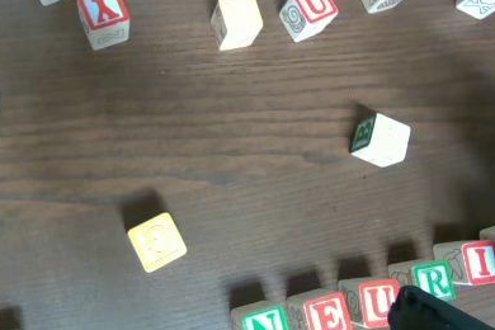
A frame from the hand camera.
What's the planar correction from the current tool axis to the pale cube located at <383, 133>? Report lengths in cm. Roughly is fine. Move 15 cm right and 5 cm down.
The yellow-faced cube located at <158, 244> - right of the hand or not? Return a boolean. false
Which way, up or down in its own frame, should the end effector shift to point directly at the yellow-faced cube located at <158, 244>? It's down.
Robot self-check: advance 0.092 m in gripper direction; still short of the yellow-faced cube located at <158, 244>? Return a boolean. true
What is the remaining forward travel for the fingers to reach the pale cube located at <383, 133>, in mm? 222 mm more.
